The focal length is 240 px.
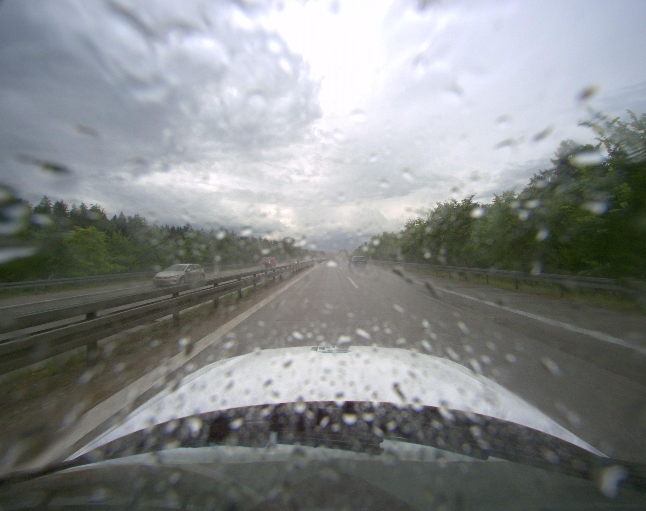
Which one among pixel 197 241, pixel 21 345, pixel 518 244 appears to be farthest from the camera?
pixel 197 241

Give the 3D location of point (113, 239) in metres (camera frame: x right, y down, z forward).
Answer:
(-18.77, -1.29, 21.21)

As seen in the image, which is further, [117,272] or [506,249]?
[117,272]

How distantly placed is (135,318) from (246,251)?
49.6 metres

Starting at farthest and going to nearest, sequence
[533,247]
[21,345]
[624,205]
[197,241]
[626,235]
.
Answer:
[197,241] → [533,247] → [626,235] → [624,205] → [21,345]

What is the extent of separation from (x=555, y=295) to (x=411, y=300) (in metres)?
5.33

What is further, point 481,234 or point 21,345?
point 481,234

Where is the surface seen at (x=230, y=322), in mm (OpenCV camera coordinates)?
(-2325, 1606, 5768)

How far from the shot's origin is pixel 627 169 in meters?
8.73

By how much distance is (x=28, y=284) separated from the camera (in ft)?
41.8

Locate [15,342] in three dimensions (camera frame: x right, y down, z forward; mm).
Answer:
(-3938, 1107, 3054)

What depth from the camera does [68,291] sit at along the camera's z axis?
14311 mm

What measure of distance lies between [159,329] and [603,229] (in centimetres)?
1410

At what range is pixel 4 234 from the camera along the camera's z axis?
46.4 ft

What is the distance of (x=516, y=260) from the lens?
48.0ft

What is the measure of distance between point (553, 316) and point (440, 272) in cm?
1501

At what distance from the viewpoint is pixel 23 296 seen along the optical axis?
1251 centimetres

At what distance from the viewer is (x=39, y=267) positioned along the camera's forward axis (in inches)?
617

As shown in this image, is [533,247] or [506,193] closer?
[533,247]

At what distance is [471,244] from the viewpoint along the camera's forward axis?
18.6 meters

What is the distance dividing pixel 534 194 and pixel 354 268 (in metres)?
15.0

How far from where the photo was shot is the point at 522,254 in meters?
13.9

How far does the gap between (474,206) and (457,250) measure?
13.1 feet
